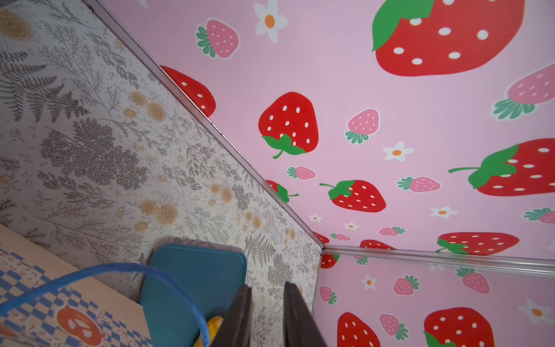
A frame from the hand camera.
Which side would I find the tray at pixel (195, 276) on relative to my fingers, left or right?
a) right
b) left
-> b)
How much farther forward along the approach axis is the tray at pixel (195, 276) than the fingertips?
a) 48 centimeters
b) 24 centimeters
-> b)
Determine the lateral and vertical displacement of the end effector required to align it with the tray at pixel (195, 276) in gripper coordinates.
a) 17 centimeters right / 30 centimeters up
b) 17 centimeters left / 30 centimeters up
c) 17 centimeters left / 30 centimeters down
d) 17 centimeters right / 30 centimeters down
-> c)
